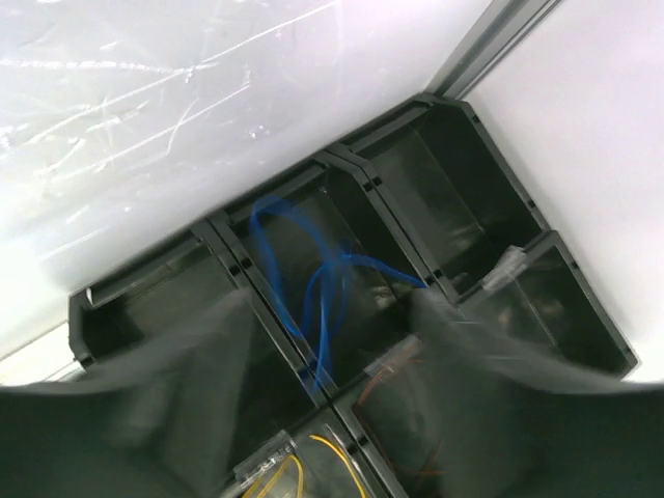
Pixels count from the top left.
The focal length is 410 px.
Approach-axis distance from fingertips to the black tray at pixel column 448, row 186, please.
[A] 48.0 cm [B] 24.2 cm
[B] 24.2 cm
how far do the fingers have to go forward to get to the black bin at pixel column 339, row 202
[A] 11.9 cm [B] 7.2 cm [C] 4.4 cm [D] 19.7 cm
[D] 19.7 cm
